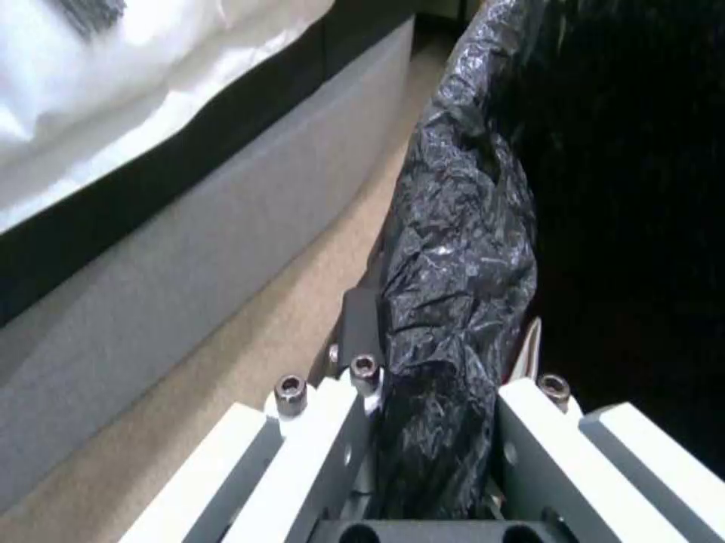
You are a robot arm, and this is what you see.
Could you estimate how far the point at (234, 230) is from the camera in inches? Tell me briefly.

Looks like 19.2 inches.

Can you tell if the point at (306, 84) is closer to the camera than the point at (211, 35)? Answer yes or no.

no

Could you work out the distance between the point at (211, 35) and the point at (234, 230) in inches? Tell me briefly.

Roughly 8.1 inches.

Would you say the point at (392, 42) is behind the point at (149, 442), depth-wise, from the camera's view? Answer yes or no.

yes

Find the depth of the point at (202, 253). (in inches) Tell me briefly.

17.9 inches, roughly.

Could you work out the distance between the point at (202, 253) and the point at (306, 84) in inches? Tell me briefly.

I get 9.2 inches.

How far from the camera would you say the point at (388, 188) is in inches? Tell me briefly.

It's 29.9 inches away.

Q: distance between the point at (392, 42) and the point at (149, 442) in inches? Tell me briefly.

It comes to 26.4 inches.

